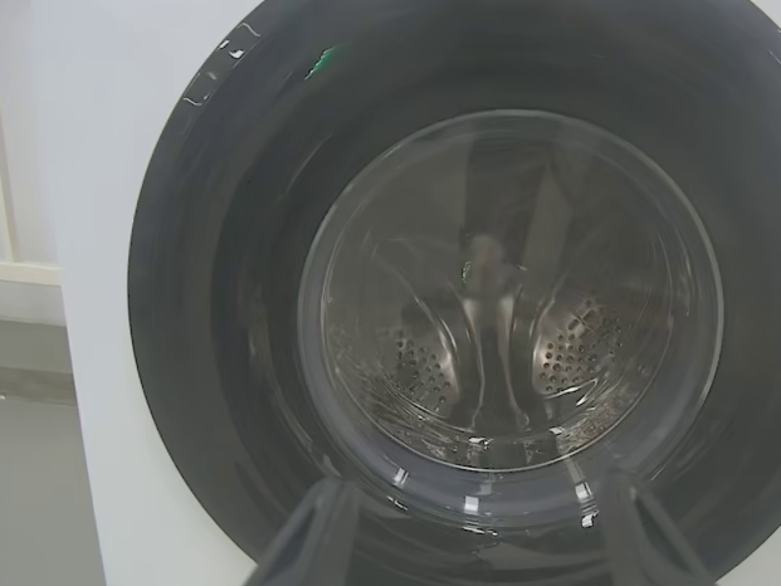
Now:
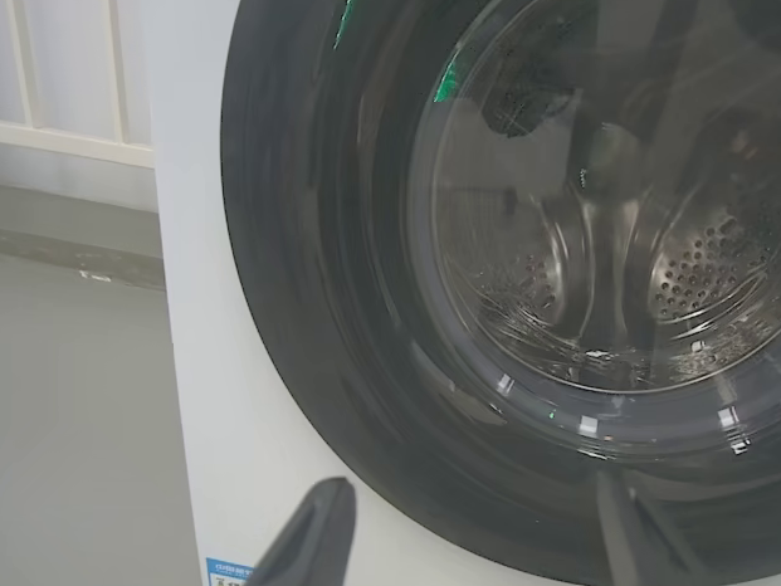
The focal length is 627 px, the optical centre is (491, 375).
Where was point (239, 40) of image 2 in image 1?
[138, 203]
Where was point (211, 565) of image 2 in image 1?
out of view
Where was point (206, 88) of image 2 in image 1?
[109, 239]
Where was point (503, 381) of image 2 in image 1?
[398, 473]
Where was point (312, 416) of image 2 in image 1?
[224, 520]
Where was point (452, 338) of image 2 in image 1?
[349, 435]
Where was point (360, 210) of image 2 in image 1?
[256, 333]
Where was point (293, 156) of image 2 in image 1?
[192, 293]
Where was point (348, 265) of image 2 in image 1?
[249, 381]
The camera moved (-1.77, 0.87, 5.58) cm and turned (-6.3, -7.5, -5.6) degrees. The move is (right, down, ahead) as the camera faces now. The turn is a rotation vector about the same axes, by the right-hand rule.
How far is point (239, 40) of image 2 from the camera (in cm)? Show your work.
In image 1: (138, 203)
Lens distortion: small
With the camera's turn undone = (138, 203) rotated by (6.3, 7.5, 5.6) degrees = (249, 110)
Disparity in y = 110 - 40 = 70 px
Pixels from centre = 110 - 375 = -265 px
Depth = (focal length * move down - pixels from centre * move ahead) / disparity = (627 * 0.87 - (-265) * 5.58) / 70 = (545.49 - (-1478.7)) / 70 = 2024.19 / 70 = 28.9 cm
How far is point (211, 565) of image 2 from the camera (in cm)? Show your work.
In image 1: out of view, so can't triangulate
Estimated depth ~ 50.3 cm
